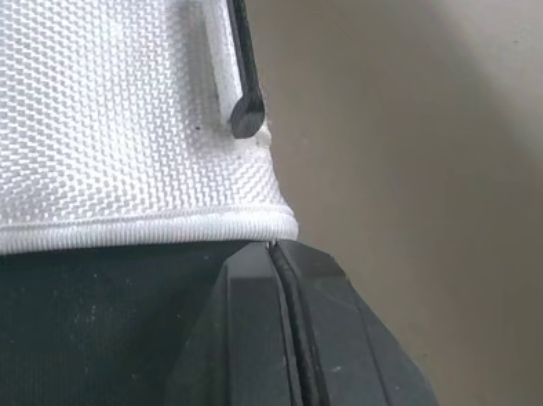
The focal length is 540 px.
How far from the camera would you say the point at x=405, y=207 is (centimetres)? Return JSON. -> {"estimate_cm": 13.6}
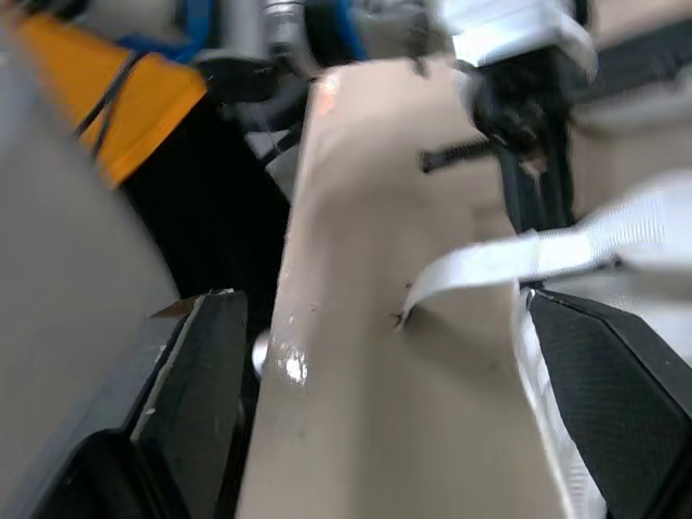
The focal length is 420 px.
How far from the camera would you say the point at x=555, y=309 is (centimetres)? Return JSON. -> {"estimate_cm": 9.2}
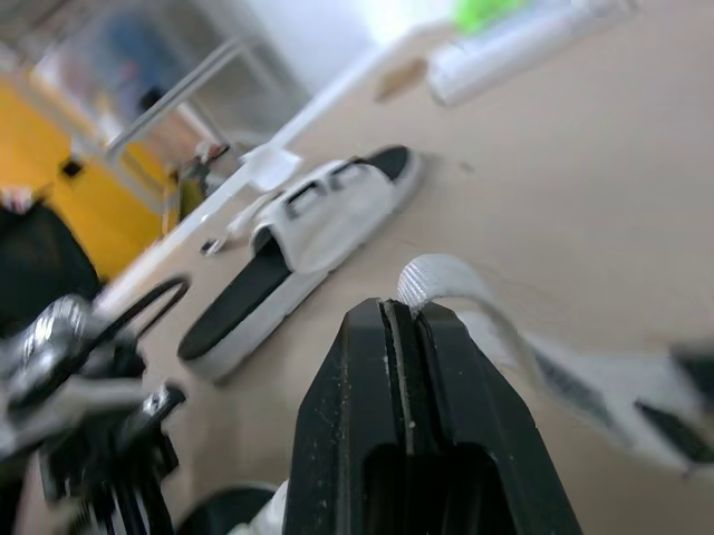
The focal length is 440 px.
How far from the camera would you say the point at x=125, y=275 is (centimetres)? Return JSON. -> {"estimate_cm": 71.0}
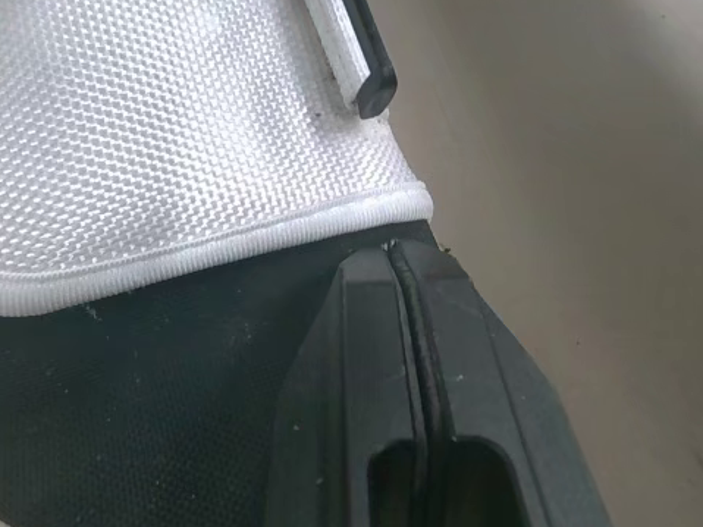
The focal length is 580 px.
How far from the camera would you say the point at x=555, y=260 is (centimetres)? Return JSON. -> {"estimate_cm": 12.4}
